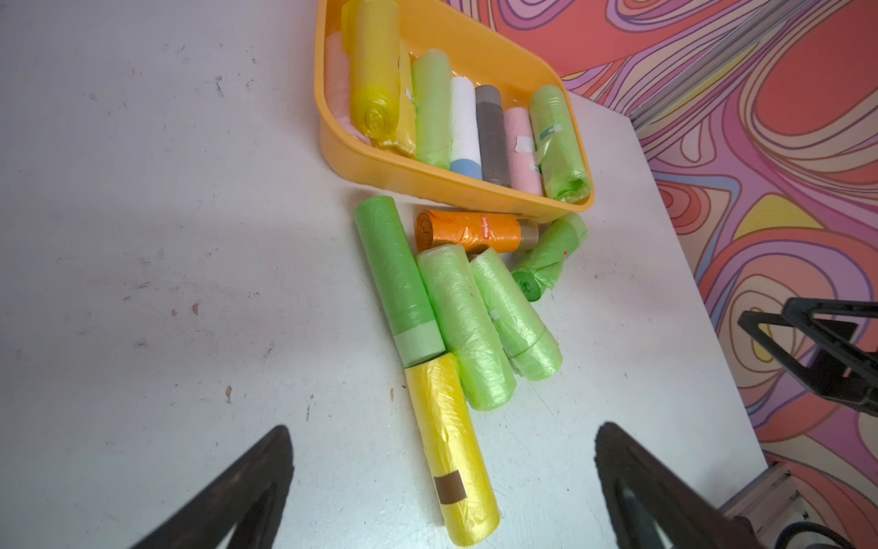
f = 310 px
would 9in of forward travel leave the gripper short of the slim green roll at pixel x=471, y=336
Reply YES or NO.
NO
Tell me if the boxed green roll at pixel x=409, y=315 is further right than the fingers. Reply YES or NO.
NO
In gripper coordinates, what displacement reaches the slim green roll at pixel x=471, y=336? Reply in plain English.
The fingertips will meet the slim green roll at pixel x=471, y=336 after a gripper-frame move of 1.1in right, 3.4in down and 6.2in forward.
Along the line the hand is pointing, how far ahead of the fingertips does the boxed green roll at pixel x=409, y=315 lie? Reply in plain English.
Moving straight along its axis, the tool tip reaches the level of the boxed green roll at pixel x=409, y=315 after 6.3in.
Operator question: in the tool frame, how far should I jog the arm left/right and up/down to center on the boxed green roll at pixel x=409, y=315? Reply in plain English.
To line the gripper up with the boxed green roll at pixel x=409, y=315 in its own frame, it should move 1.0in left and 2.6in down.
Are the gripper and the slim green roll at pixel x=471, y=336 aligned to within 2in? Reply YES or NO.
NO
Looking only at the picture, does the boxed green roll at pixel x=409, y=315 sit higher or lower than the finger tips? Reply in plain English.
In the picture, the boxed green roll at pixel x=409, y=315 appears higher than the finger tips.
